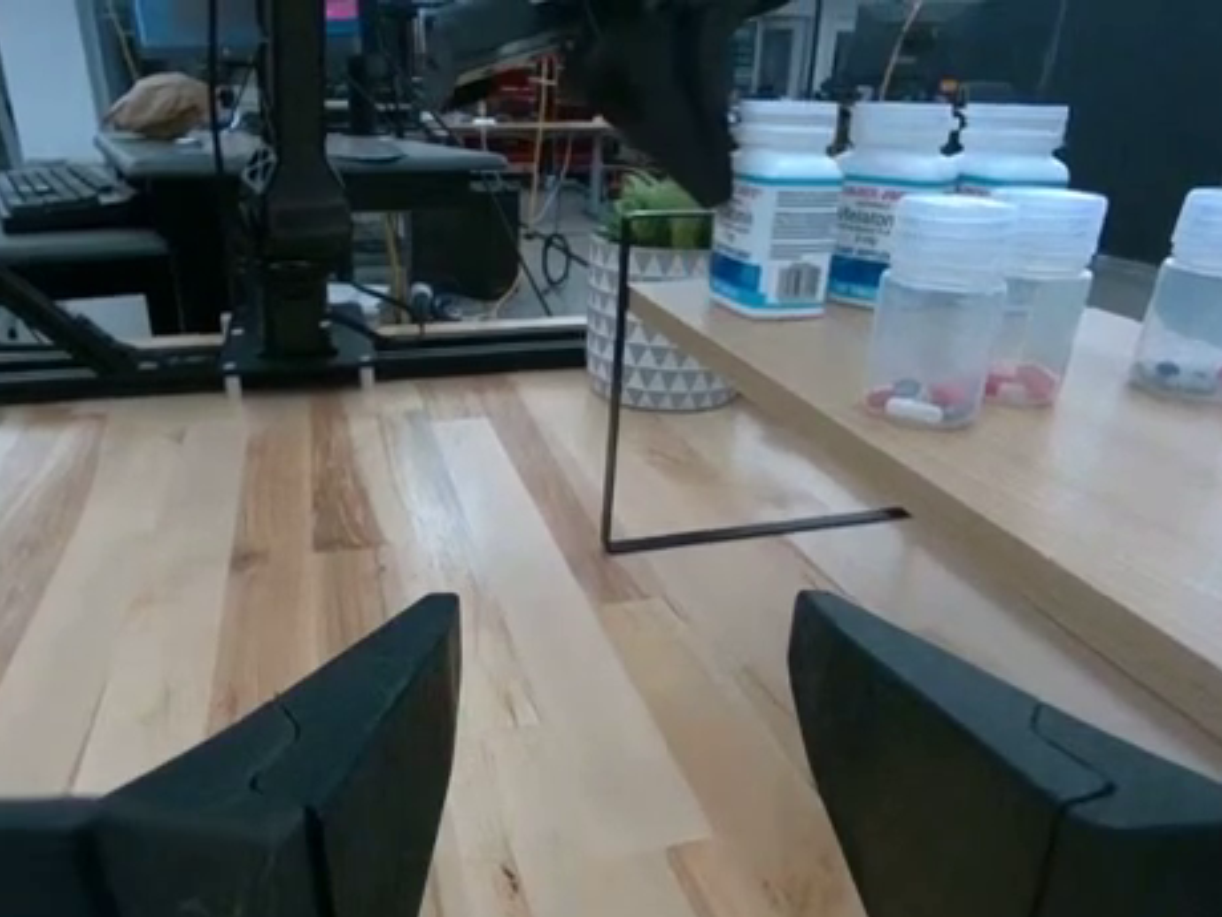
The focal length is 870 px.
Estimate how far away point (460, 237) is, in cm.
116.7
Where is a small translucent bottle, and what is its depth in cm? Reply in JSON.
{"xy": [944, 283], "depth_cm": 23.6}
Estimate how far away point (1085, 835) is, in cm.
5.5
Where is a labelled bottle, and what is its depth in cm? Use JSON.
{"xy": [896, 168], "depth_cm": 36.2}
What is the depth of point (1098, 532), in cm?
19.1
